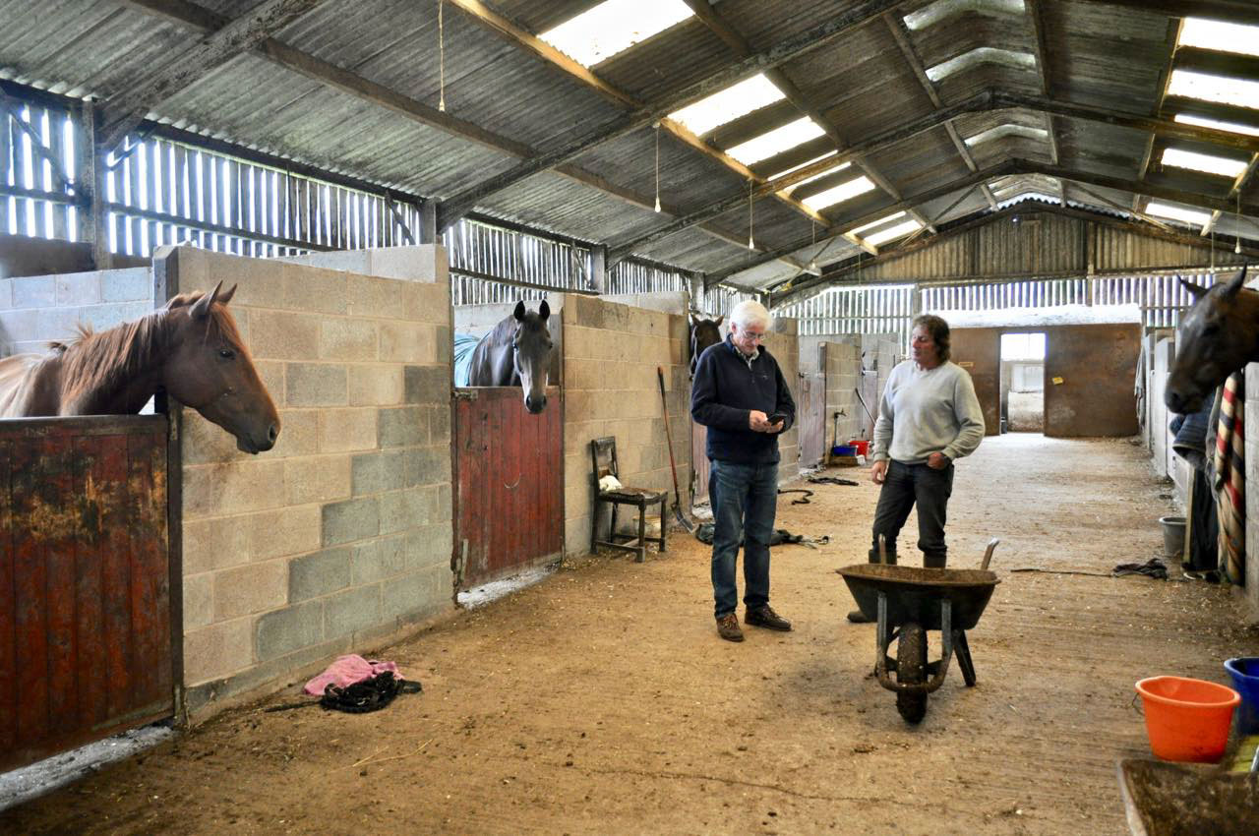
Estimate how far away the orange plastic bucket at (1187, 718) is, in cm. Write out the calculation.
Opposite edges: (1136, 696), (1240, 696)
Actual size ≈ 33.1 cm
Size in pixels = 1240 - 1136 = 104 px
Focal length ≈ 860 px
Distance from the camera = focal length · actual size / size in pixels = 860 · 33.1 / 104 = 273.7 cm
